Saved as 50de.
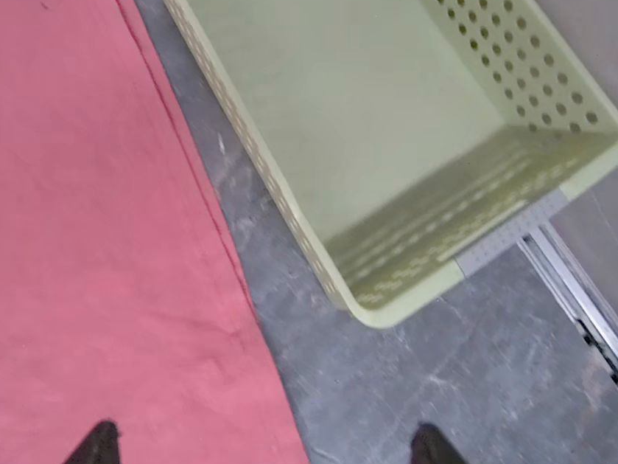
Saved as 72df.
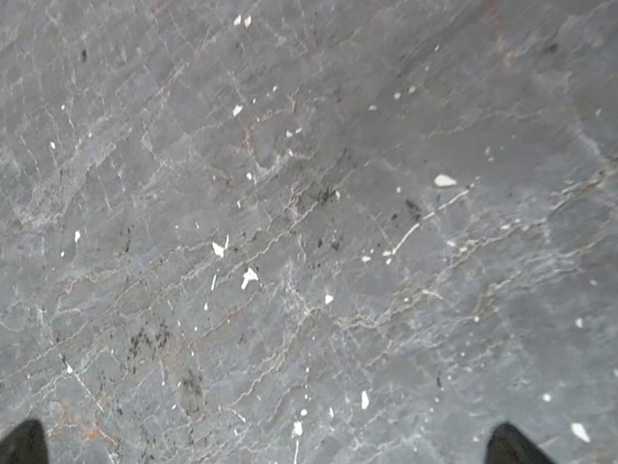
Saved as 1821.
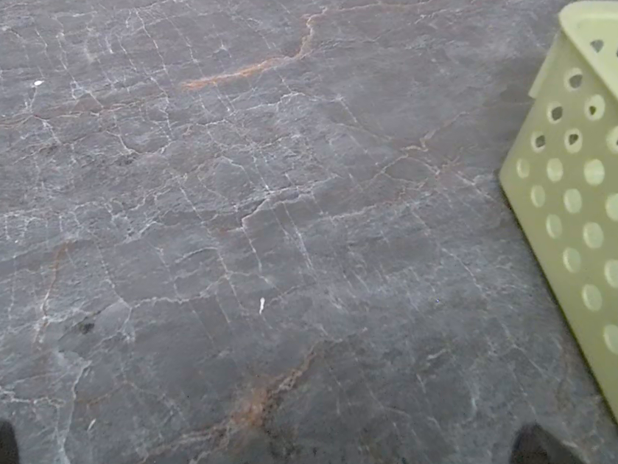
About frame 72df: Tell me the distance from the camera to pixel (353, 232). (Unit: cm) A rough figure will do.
25 cm
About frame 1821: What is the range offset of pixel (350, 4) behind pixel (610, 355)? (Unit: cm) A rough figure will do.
14 cm
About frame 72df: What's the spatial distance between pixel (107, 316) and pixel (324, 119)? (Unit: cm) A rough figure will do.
17 cm
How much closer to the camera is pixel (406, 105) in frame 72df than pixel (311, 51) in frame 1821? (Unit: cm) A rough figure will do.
6 cm
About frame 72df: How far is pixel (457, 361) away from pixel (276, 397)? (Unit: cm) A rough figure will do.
9 cm
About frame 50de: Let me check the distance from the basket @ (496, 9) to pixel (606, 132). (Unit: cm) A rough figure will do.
11 cm
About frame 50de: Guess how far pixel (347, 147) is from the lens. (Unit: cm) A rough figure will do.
37 cm
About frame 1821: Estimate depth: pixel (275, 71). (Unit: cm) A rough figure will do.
29 cm
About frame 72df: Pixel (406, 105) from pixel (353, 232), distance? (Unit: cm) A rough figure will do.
6 cm
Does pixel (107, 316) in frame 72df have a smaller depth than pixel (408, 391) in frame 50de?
yep
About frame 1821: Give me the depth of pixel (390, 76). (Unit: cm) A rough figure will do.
30 cm
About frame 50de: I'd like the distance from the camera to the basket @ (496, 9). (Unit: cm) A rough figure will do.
35 cm
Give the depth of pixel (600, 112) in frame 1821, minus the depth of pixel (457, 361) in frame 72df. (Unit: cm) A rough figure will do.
-5 cm
